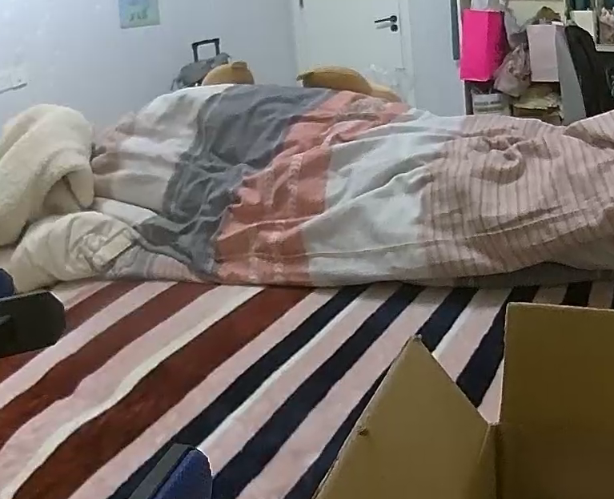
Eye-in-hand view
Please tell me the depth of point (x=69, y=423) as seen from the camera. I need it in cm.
I'd estimate 47.1 centimeters.
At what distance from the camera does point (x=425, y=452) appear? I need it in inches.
The depth is 8.0 inches.
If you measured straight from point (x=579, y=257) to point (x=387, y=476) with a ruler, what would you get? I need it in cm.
roughly 45.4 centimeters
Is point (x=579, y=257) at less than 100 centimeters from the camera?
yes
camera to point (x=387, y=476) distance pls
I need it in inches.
It's about 7.1 inches away.
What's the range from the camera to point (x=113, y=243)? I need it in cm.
About 82.4 centimeters.
